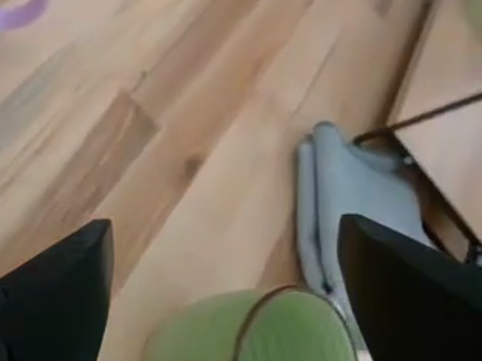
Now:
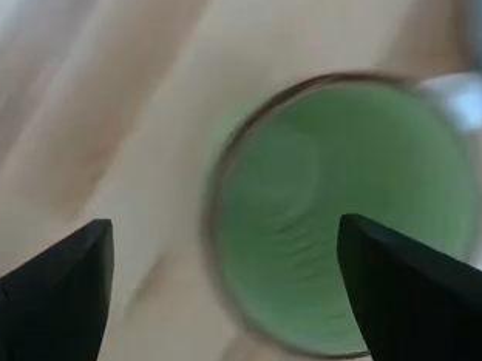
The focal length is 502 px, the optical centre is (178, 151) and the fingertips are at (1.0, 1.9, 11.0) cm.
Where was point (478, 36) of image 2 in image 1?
[311, 277]
